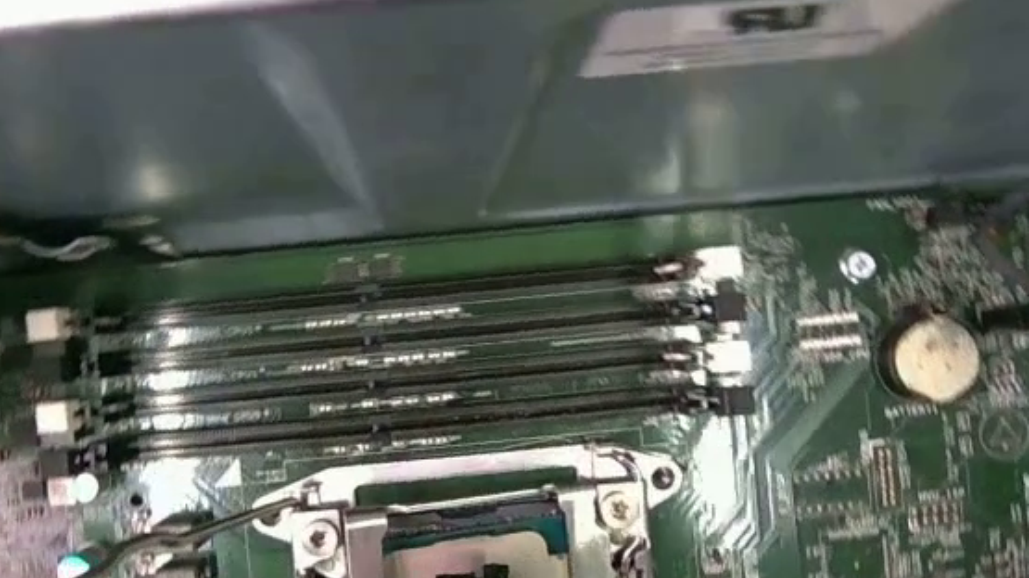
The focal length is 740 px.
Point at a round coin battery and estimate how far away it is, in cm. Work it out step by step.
Position in the image: (927, 358)
Edge pixels: (879, 358), (979, 358)
Size in the image = 979 − 879 = 100 px
Physical size ≈ 2.2 cm
Distance = focal length × physical size / size in the image = 740 × 2.2 / 100 = 16.3 cm
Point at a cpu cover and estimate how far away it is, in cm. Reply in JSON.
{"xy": [620, 556], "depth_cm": 17.1}
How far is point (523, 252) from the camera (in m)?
0.175
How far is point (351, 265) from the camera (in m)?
0.175
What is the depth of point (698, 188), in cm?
15.1
